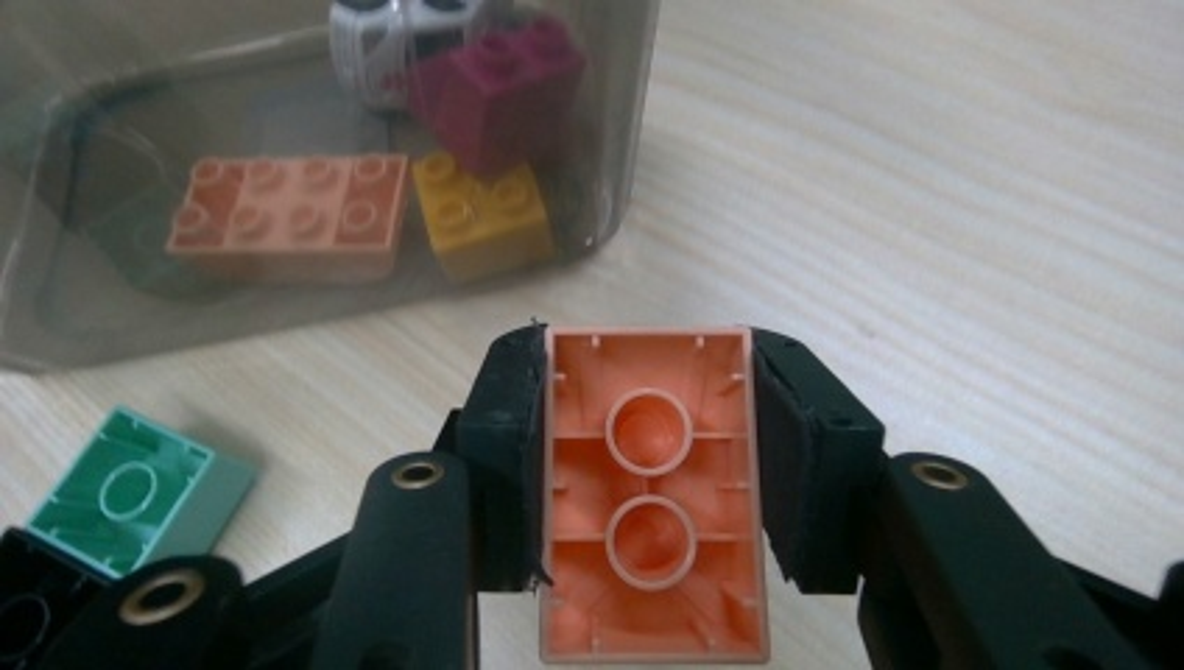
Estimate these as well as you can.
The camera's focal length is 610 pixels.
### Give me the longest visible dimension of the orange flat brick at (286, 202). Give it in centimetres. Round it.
around 6 cm

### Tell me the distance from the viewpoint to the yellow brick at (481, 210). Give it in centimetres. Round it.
Roughly 16 cm from the viewpoint.

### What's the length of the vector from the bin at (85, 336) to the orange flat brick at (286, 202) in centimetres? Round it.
The distance is about 8 cm.

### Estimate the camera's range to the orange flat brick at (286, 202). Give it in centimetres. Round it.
Approximately 17 cm.

